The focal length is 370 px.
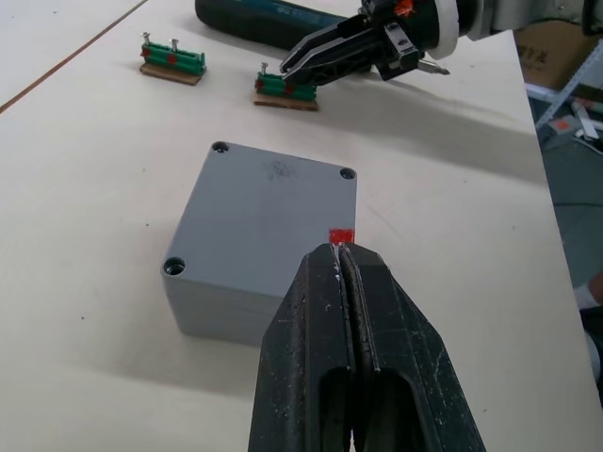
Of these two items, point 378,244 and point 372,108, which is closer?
point 378,244

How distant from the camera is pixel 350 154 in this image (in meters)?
0.268

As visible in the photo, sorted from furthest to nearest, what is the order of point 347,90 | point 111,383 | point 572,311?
point 347,90 > point 572,311 > point 111,383

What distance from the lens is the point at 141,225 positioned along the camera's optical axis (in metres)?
0.202

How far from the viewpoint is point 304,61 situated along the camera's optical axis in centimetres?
27.0

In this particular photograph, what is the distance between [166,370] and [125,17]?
1.051 feet

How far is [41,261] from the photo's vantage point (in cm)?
18.0

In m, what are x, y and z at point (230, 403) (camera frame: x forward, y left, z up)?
(0.156, 0.031, -0.076)

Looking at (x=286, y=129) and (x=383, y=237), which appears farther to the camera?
(x=286, y=129)

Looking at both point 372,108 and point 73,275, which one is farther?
point 372,108

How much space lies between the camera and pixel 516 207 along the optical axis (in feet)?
0.877

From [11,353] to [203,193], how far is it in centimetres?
10.5

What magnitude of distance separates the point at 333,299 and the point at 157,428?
0.392 feet

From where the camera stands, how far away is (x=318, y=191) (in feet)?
0.549

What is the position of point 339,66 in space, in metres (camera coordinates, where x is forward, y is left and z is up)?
(0.269, -0.026, 0.115)

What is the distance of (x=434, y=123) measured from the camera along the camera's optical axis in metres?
0.312

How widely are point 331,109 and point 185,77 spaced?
11.7 cm

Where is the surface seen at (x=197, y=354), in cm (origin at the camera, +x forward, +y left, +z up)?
(16.6, 4.8, -5.9)

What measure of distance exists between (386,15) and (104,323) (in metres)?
0.252

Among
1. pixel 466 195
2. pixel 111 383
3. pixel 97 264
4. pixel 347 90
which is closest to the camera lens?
pixel 111 383

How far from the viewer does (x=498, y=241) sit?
243 mm

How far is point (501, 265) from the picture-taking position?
0.757 ft

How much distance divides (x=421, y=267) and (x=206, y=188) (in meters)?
0.132
